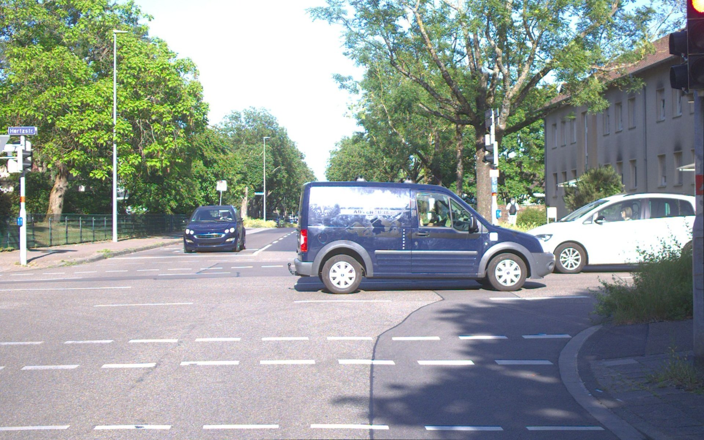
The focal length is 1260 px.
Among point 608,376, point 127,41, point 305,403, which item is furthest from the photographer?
point 127,41

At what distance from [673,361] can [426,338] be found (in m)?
3.05

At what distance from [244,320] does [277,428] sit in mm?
7369

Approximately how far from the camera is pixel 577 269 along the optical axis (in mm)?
24627

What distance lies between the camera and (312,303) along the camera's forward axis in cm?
1837

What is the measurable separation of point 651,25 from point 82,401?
112 ft

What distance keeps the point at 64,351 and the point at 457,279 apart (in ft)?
28.8

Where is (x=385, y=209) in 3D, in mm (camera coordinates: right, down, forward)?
(565, -100, 19991)

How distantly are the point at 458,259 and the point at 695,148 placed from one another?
3245cm

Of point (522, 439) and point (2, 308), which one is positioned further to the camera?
point (2, 308)

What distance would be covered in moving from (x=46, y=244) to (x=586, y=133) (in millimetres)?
36288

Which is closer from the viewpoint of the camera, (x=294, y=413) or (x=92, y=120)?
(x=294, y=413)

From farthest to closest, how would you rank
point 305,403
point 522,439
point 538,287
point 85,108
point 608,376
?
point 85,108 > point 538,287 > point 608,376 > point 305,403 > point 522,439

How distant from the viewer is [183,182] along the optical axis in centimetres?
6730

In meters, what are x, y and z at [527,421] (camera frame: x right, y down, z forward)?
(1.23, 1.42, 8.71)

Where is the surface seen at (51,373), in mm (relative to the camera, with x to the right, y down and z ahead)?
(-2657, 1399, 11199)

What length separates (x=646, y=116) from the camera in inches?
2238

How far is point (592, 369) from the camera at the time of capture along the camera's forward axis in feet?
36.9

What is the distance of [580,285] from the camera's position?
843 inches

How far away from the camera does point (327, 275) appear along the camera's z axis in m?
19.9

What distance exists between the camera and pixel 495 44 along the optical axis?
41531mm

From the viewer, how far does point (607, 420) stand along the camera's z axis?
8.72 m
